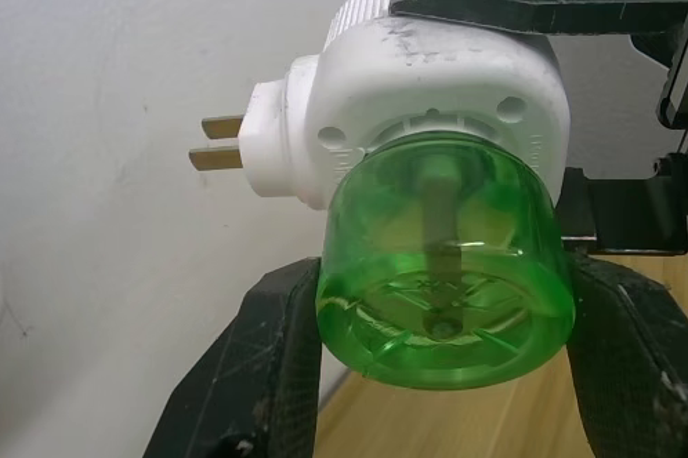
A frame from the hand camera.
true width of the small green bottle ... 3.6cm
